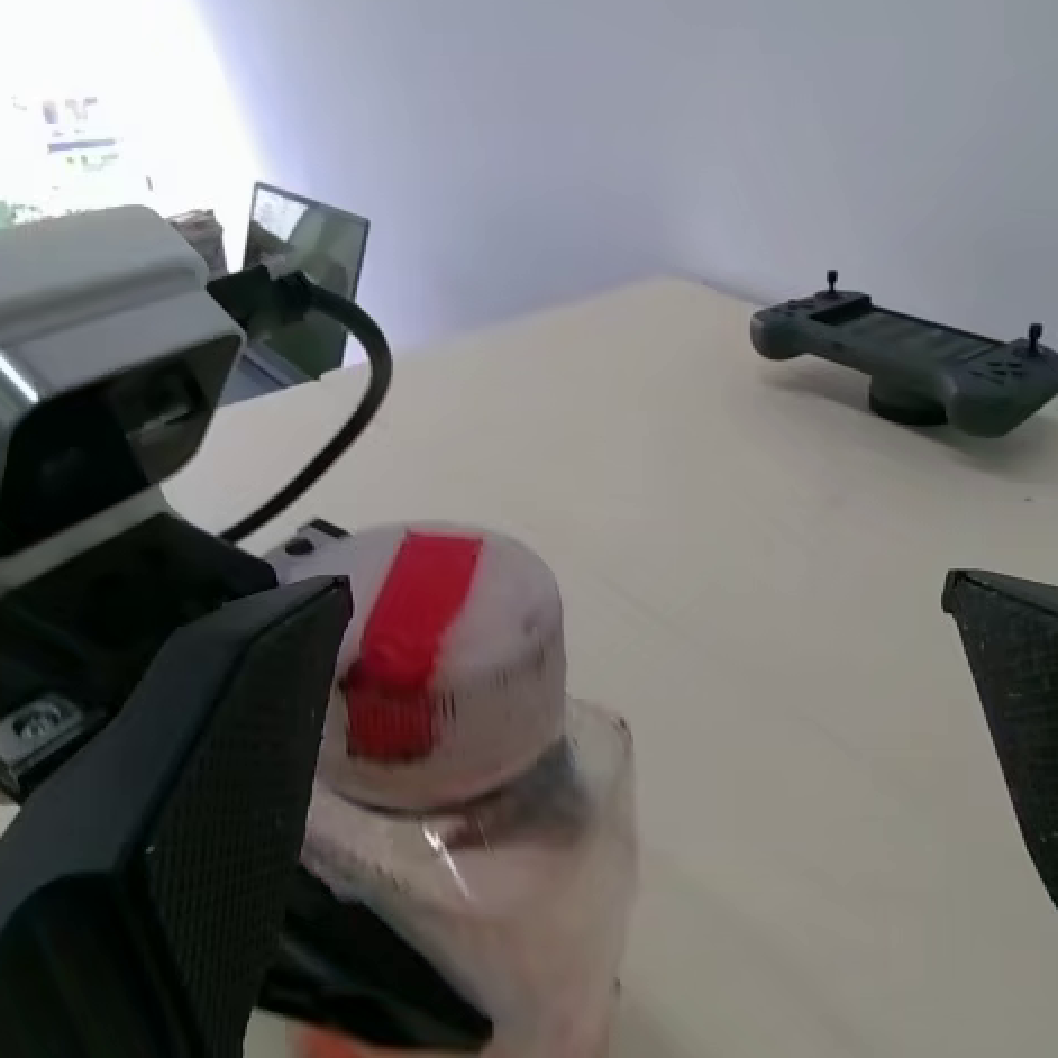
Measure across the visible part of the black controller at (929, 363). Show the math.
True span ~ 21.0 cm
Opposite edges: (753, 319), (1054, 395)
Span in the image = sqrt((1054 - 753)**2 + (395 - 319)**2) = 310 px
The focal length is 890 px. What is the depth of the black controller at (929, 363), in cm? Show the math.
Distance = focal length * true span / span in the image = 890 * 21.0 / 310 = 60.3 cm
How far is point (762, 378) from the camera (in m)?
0.68
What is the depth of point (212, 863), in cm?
6.6
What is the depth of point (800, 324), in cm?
62.8
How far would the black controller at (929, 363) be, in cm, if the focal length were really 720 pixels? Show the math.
Distance = focal length * true span / span in the image = 720 * 21.0 / 310 = 48.8 cm
